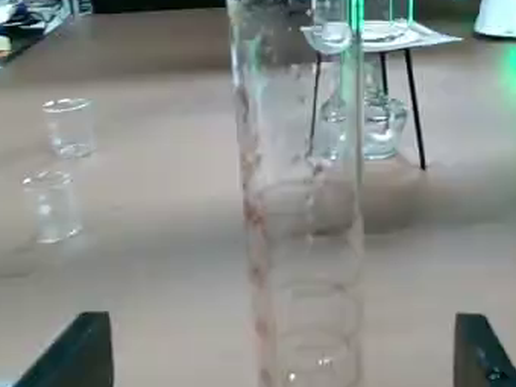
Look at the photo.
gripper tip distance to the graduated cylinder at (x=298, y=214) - 3.7 cm
